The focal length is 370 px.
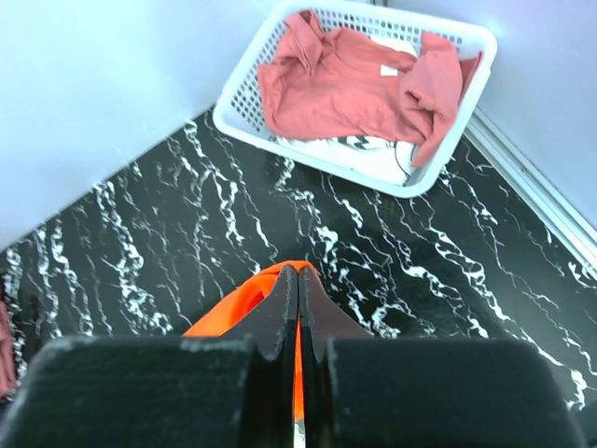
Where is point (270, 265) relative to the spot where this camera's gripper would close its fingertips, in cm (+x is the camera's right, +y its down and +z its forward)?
(-4.9, 4.0, 43.0)

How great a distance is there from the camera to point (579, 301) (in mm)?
452

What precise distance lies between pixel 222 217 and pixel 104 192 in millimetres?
275

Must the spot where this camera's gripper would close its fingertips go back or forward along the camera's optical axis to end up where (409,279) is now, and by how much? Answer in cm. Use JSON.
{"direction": "forward", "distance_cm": 36.6}

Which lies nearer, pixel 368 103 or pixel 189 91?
pixel 368 103

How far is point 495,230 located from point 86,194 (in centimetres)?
74.3

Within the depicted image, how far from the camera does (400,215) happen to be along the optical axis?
1.787 ft

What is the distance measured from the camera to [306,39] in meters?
0.561

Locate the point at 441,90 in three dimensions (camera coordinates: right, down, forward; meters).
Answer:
(0.174, -0.172, 0.454)

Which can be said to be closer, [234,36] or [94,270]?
[234,36]

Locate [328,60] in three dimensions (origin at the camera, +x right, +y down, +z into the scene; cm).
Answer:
(4.3, -27.2, 58.9)

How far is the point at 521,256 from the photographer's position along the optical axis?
484 mm

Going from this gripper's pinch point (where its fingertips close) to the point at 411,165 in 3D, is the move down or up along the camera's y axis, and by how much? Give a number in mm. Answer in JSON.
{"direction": "up", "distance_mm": 103}

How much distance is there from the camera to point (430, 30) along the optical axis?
0.511 m

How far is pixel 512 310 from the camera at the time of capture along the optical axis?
469 mm

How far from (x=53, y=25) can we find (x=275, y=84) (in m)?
0.308

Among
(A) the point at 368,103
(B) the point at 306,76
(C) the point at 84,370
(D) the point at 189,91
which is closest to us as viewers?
(C) the point at 84,370

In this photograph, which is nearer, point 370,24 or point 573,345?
point 573,345

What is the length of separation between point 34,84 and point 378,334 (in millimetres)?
603

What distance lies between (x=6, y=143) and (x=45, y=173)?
0.087 m

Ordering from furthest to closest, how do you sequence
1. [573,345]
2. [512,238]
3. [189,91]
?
[189,91] → [512,238] → [573,345]

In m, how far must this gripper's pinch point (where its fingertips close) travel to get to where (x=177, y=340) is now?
0.115

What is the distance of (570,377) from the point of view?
0.433 m

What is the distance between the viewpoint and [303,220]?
1.920ft

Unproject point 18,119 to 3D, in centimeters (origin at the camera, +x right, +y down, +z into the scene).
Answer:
(-43.0, -16.4, 54.7)

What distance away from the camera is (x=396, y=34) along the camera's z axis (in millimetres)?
544

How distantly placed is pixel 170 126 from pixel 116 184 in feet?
0.519
